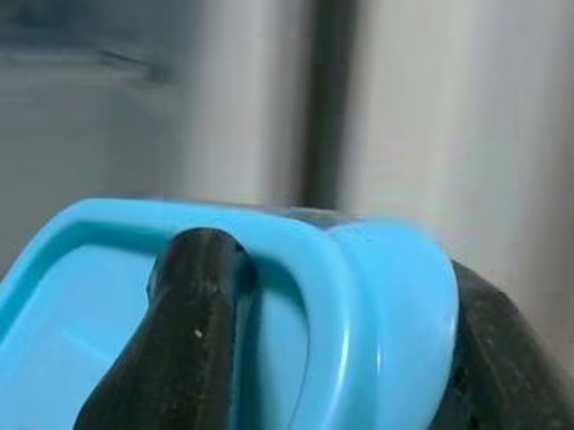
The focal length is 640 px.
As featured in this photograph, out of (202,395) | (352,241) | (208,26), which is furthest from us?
(208,26)

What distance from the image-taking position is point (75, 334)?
0.462 ft

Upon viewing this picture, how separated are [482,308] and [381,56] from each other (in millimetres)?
140

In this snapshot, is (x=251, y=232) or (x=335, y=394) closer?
(x=335, y=394)

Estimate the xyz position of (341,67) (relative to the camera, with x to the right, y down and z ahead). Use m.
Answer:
(0.019, -0.052, 0.225)

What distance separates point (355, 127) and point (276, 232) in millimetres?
125

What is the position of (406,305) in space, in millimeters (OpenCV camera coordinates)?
(14, 11, 78)

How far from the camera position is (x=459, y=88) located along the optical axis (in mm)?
182

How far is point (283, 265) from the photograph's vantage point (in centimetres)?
9.2

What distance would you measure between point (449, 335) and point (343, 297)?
1.3 cm

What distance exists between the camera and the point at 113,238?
149 millimetres

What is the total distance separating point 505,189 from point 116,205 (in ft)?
0.368

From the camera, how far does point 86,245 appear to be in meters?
0.157

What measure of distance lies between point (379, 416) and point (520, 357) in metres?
0.016

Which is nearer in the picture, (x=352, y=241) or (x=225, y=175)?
(x=352, y=241)

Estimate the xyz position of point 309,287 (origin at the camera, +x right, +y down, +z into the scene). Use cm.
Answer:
(0.3, 0.9, 8.3)

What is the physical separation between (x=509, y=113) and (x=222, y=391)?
0.476 ft

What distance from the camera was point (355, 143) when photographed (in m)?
0.217

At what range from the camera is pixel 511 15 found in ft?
0.565

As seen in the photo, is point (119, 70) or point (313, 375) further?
point (119, 70)

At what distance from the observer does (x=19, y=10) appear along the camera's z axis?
490 mm

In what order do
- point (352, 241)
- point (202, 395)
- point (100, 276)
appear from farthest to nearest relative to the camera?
point (100, 276) → point (352, 241) → point (202, 395)

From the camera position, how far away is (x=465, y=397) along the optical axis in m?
0.068
